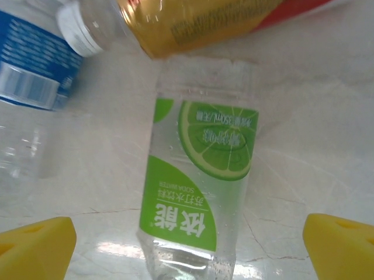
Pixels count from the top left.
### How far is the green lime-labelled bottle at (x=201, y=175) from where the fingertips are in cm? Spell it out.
three centimetres

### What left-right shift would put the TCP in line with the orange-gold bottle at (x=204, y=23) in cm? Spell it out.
right one centimetre

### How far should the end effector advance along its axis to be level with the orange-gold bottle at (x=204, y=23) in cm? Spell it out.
seven centimetres

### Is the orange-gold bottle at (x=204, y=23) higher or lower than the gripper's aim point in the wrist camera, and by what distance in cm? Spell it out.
up seven centimetres

